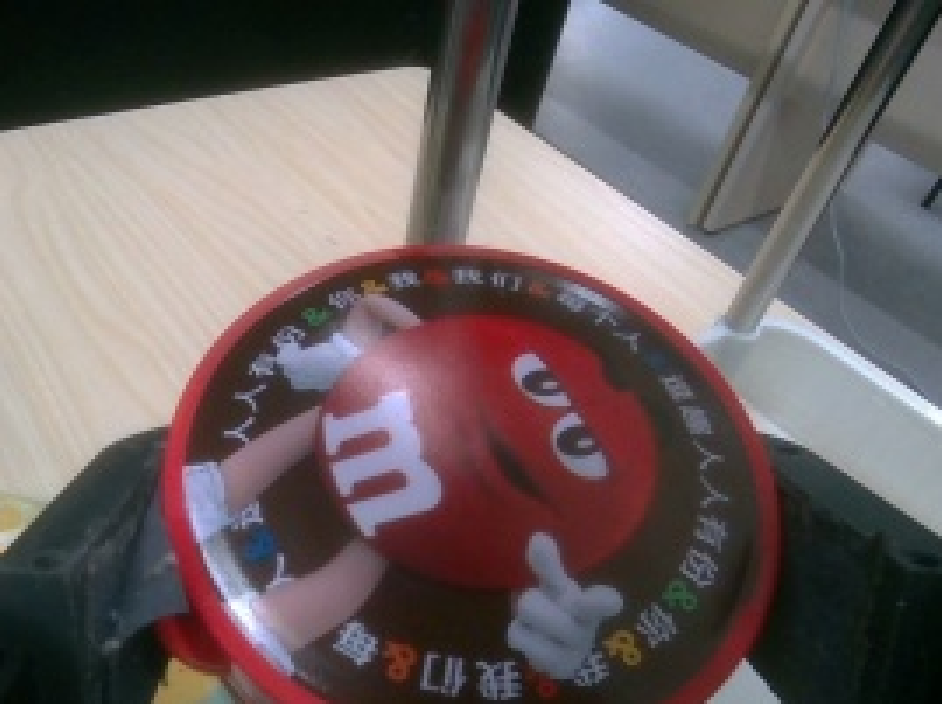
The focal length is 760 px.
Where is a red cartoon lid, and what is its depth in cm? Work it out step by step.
Position in the image: (467, 492)
Edge pixels: (166, 511), (772, 511)
Span in the image = 772 - 166 = 606 px
Actual span ≈ 6.2 cm
Depth = focal length * actual span / span in the image = 760 * 6.2 / 606 = 7.8 cm
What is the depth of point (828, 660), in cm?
7.5
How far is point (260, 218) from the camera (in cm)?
43.5
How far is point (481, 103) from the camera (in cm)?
13.1
